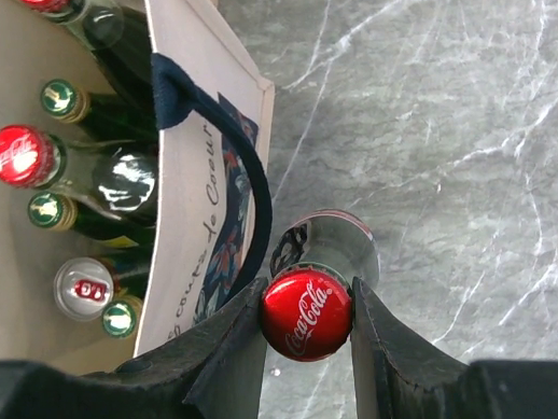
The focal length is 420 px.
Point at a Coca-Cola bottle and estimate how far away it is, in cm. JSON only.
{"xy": [113, 30], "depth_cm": 22.2}
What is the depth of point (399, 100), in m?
0.450
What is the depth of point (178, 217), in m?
0.222
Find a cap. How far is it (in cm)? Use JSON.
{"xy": [307, 305], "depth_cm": 12.3}
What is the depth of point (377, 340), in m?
0.089
